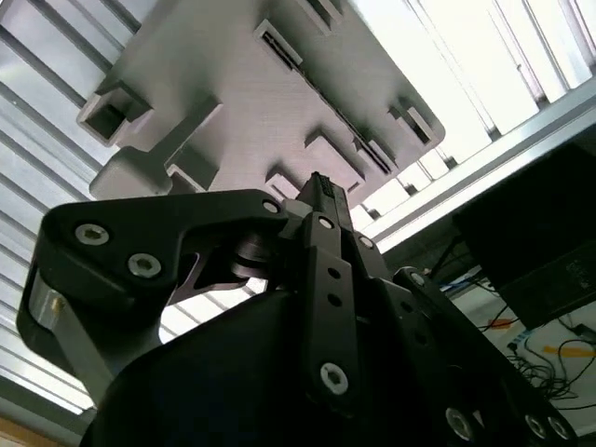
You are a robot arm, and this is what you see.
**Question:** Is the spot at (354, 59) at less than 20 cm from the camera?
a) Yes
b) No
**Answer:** b) No

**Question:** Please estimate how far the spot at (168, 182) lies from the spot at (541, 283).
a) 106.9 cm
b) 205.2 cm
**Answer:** a) 106.9 cm

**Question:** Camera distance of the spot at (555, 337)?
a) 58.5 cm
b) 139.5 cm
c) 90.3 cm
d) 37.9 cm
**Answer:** b) 139.5 cm

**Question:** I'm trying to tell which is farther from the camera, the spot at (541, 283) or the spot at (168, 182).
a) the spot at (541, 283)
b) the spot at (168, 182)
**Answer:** a) the spot at (541, 283)

